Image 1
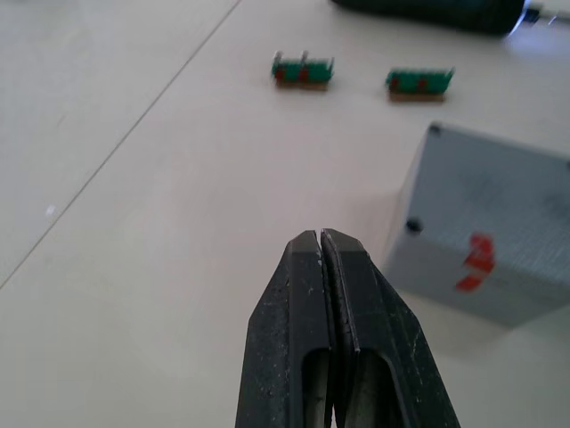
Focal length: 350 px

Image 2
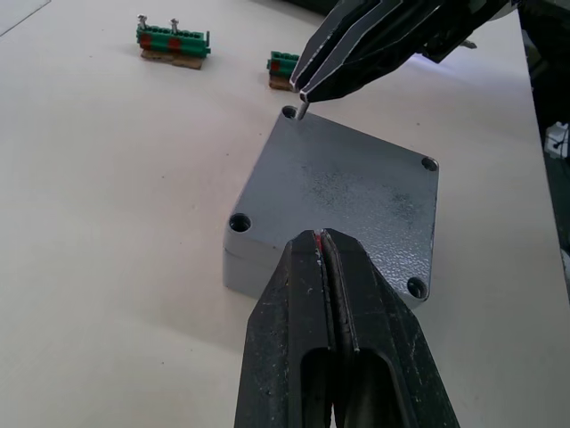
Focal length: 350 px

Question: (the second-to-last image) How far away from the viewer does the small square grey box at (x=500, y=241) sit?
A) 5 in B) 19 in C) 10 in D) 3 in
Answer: A) 5 in

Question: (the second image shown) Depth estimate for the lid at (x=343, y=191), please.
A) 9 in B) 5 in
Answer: B) 5 in

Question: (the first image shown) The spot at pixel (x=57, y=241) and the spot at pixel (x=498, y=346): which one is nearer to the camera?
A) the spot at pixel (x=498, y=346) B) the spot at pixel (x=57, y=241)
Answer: A) the spot at pixel (x=498, y=346)

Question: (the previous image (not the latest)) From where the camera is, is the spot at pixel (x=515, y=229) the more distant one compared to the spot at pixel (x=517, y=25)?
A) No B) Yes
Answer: A) No

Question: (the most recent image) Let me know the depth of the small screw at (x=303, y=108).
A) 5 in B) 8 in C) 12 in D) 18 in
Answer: A) 5 in

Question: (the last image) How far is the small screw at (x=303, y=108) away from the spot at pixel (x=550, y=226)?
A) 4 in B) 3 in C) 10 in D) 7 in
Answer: D) 7 in

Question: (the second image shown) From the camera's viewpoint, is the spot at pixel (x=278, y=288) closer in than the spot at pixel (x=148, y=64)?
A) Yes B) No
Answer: A) Yes

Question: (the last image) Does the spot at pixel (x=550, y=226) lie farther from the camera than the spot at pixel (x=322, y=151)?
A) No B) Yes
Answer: B) Yes

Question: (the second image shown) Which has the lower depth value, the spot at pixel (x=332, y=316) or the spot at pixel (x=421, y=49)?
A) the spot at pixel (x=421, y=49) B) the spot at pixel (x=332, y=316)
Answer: B) the spot at pixel (x=332, y=316)

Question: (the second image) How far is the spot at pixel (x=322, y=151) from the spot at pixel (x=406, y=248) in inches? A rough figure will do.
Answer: 2 in

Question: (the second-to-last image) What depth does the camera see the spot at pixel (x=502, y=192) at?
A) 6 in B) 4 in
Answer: A) 6 in

